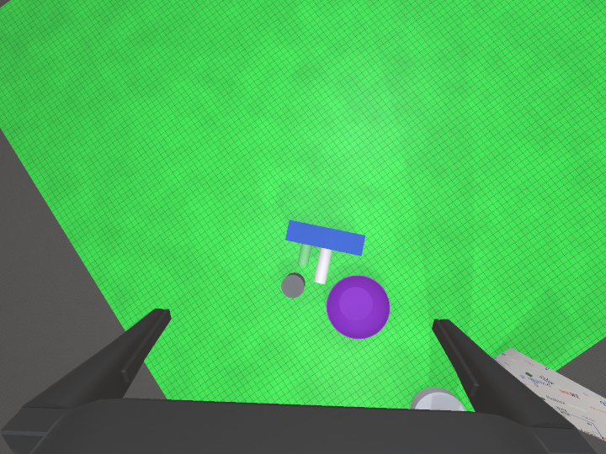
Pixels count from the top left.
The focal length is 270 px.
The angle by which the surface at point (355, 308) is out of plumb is 90 degrees.
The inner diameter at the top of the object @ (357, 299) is 10.5 cm.
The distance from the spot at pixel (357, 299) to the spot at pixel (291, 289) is 12.3 cm.
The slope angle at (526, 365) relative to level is 90 degrees.
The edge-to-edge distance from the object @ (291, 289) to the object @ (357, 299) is 4.3 cm.
